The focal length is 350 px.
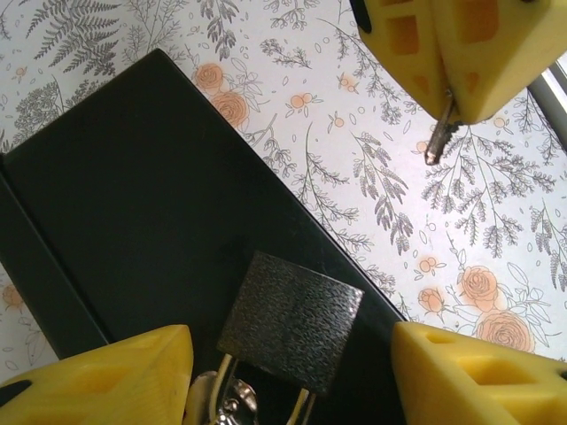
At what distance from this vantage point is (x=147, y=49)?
1.106ft

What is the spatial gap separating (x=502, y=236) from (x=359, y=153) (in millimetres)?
132

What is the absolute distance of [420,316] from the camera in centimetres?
26.2

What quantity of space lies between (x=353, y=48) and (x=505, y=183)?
0.18 meters

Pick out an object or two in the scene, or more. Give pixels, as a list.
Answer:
- padlock [291, 332]
- black box [133, 195]

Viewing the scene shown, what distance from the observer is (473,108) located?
0.09 m

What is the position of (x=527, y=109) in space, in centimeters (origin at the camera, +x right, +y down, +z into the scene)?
(20.7, -8.9, 29.3)

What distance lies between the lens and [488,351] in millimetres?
72

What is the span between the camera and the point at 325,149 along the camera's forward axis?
0.30m

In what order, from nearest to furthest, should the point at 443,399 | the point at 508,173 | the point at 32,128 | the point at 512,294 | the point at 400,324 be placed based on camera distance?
the point at 443,399 < the point at 400,324 < the point at 512,294 < the point at 508,173 < the point at 32,128

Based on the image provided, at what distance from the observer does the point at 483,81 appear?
0.08 m

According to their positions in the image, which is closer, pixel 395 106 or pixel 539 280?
pixel 539 280

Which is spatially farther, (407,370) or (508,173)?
(508,173)

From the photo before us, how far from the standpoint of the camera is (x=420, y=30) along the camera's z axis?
0.09 m

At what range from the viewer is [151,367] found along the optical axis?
69mm

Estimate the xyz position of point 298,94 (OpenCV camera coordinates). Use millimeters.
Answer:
(10, -108, 313)

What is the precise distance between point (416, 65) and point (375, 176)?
0.20 m

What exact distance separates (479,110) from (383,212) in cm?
19.7
